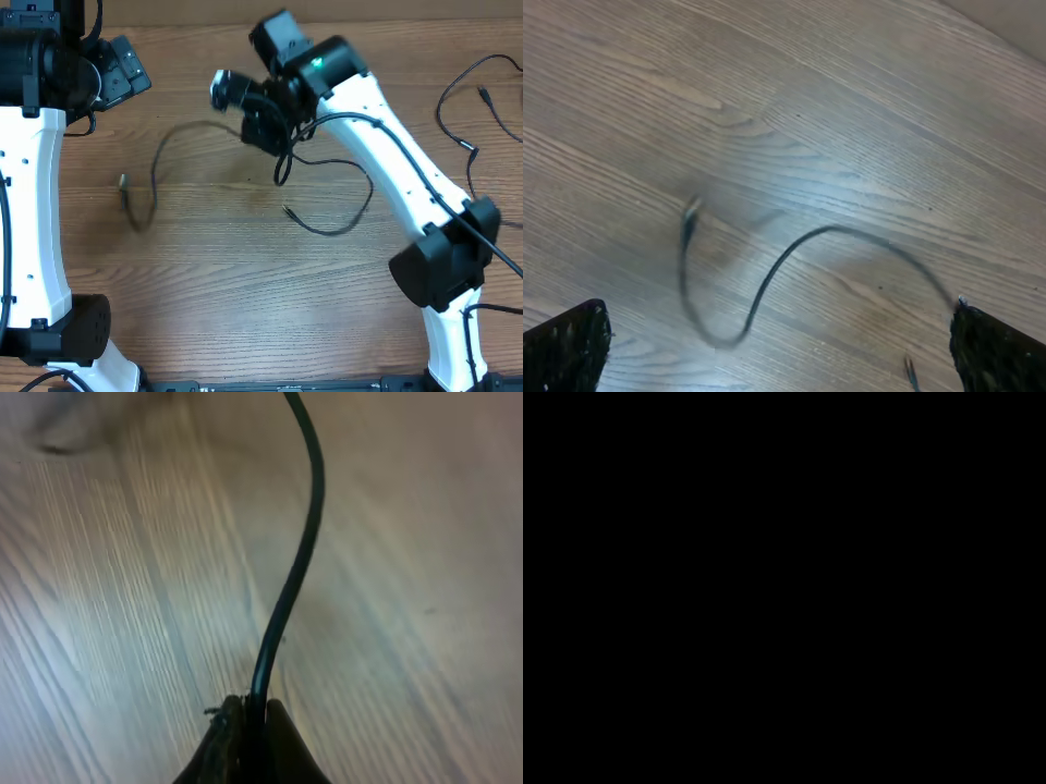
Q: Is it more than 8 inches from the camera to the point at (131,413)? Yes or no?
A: Yes
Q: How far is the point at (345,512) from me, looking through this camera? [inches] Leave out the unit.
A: 11.1
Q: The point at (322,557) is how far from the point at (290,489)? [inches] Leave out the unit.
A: 2.4
